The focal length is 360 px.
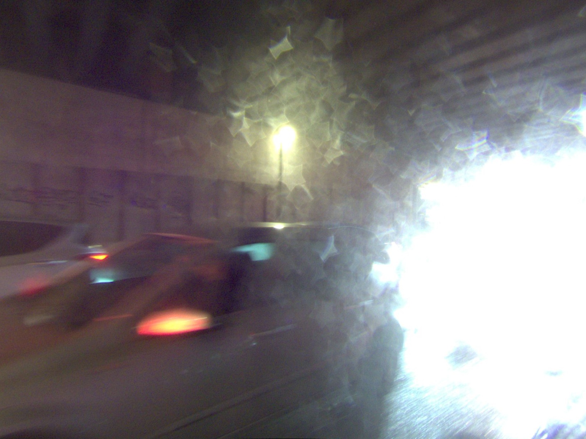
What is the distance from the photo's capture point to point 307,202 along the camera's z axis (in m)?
15.6

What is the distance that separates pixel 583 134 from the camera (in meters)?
16.4

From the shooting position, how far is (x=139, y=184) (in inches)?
427

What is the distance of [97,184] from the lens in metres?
10.1

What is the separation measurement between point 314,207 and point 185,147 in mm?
6223

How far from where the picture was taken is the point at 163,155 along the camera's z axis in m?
11.3

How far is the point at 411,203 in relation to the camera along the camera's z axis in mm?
21098

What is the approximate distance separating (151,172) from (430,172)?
1726 cm

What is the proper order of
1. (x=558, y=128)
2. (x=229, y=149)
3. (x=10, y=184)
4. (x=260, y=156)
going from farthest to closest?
1. (x=558, y=128)
2. (x=260, y=156)
3. (x=229, y=149)
4. (x=10, y=184)

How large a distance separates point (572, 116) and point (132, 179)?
1580 cm

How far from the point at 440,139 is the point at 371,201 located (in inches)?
187

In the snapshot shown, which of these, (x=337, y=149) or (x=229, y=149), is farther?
(x=337, y=149)

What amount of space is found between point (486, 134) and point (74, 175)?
1660 cm

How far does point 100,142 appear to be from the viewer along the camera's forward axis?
10067mm

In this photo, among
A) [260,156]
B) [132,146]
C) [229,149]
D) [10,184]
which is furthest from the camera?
[260,156]

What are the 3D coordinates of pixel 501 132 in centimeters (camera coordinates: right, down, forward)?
(927, -375, 1639)

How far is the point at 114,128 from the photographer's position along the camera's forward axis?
1031 centimetres

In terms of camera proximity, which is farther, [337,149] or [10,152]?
[337,149]

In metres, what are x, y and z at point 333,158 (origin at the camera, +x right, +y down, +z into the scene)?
(1.83, -2.66, 16.61)

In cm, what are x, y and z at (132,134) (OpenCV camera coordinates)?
(-476, -244, 1065)

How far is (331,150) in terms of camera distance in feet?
54.1

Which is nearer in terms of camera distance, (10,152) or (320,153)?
(10,152)

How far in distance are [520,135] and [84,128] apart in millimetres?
18085
